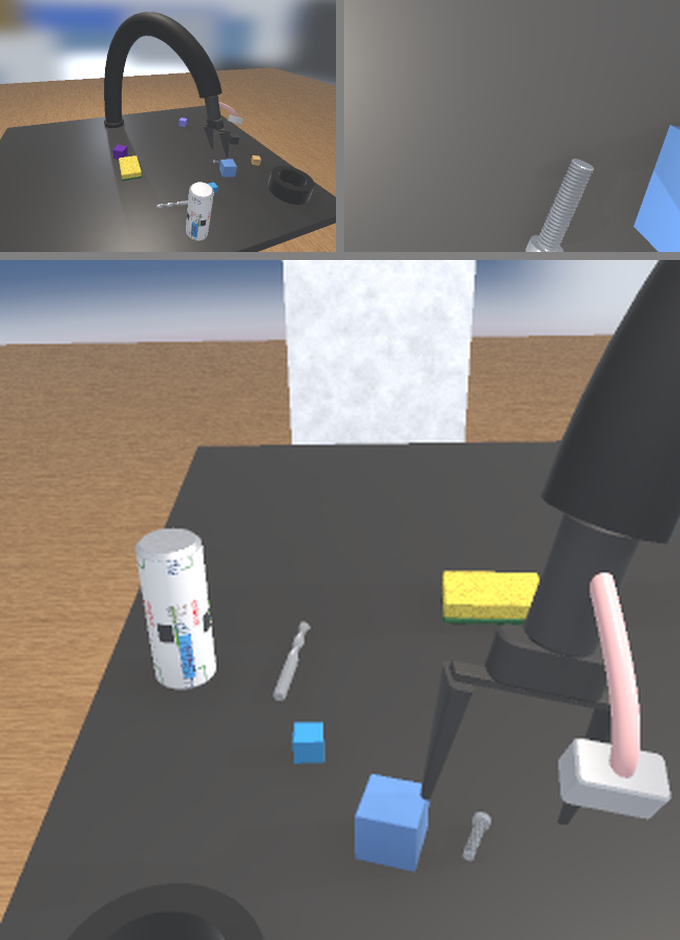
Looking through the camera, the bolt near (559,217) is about 14.1 cm away.
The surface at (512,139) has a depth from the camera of 13.7 cm.
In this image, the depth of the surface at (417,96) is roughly 12.4 cm.
